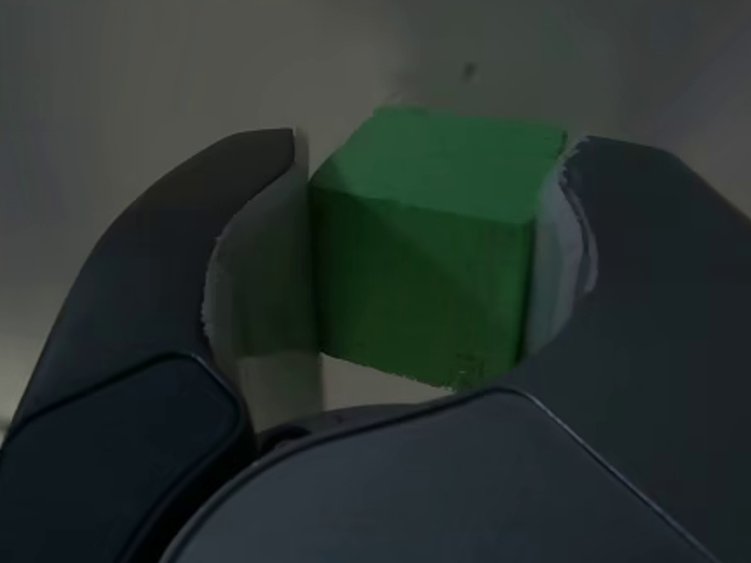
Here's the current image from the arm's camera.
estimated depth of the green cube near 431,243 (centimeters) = 10.4
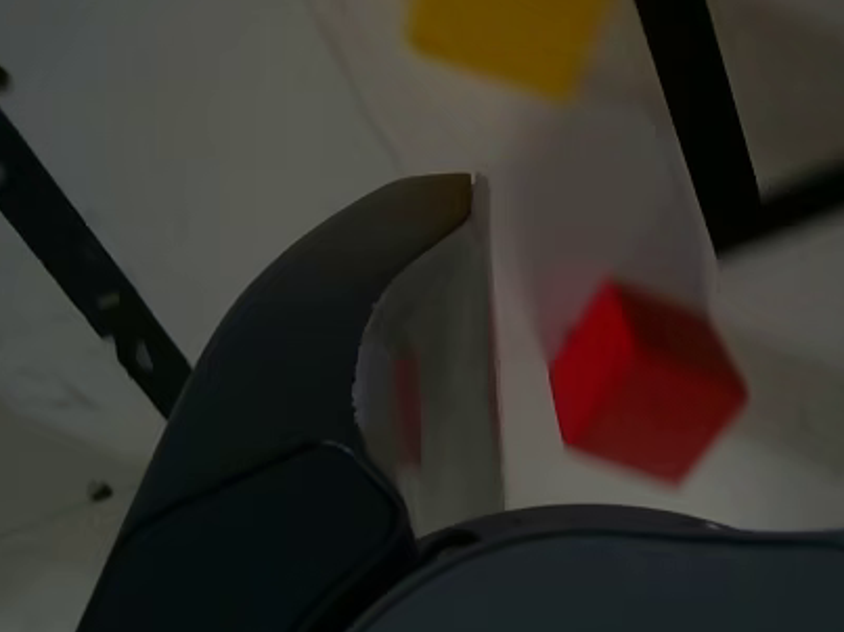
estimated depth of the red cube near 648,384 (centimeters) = 24.0
